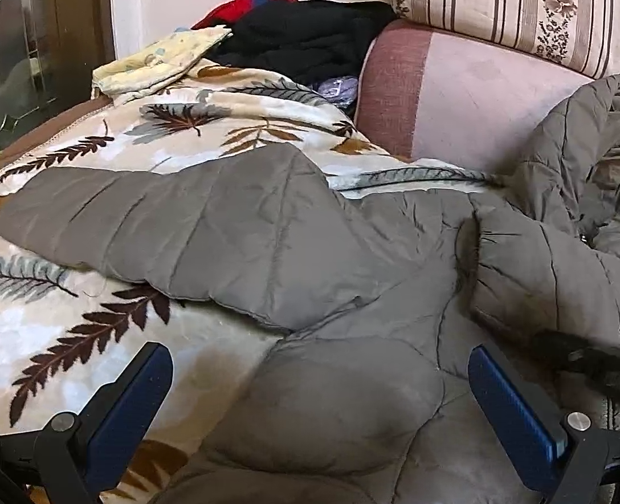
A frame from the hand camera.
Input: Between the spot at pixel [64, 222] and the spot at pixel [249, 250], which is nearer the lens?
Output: the spot at pixel [249, 250]
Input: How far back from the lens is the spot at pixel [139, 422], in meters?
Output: 0.084 m
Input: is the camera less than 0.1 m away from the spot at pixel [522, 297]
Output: no
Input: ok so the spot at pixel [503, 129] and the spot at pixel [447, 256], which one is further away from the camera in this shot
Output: the spot at pixel [503, 129]
